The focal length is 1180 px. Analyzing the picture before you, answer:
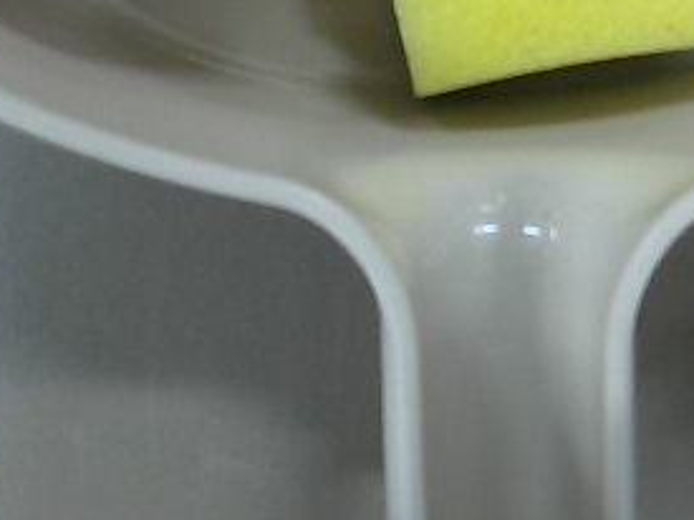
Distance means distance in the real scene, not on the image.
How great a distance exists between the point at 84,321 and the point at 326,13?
0.07 metres

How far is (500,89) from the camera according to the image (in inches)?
7.28

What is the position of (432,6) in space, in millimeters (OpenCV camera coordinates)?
(12, -35, 168)

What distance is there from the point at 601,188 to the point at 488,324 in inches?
0.89

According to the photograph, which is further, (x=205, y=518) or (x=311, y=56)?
(x=205, y=518)

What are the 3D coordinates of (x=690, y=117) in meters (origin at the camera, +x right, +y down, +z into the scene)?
(0.048, -0.020, 0.164)

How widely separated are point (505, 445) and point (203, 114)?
0.06 m

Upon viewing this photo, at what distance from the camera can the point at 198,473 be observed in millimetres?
228

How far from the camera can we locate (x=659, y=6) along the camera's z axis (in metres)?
0.16

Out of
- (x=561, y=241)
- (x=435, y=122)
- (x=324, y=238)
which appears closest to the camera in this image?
(x=561, y=241)

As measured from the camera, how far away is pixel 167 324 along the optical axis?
0.732 ft

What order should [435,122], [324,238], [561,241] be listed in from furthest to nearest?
[324,238] > [435,122] > [561,241]

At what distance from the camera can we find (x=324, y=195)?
14.0 centimetres

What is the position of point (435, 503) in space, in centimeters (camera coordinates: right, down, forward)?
(1.1, 3.1, 15.0)

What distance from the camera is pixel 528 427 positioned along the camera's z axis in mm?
151

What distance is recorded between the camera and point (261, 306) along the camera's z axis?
0.22 meters

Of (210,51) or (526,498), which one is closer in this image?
(526,498)

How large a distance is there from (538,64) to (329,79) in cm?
4.1

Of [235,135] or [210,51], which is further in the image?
[210,51]

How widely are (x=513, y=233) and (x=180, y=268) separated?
86 millimetres

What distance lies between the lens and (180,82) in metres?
0.19

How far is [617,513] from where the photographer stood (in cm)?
14.5

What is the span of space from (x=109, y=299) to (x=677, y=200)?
4.73 inches
